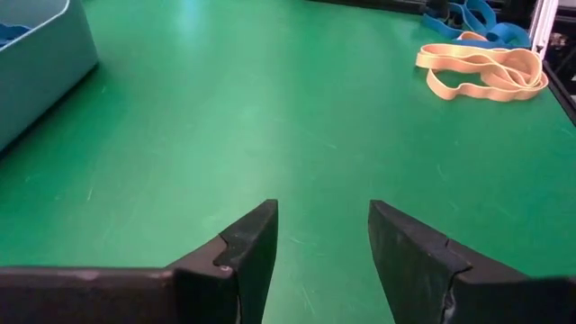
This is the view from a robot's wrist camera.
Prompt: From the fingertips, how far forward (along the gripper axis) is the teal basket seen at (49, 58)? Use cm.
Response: 20.1 centimetres

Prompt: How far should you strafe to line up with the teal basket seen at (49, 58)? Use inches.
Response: left: 9.6 inches

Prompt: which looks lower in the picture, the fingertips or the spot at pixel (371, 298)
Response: the spot at pixel (371, 298)

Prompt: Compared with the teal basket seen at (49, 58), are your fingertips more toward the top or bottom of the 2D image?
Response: bottom

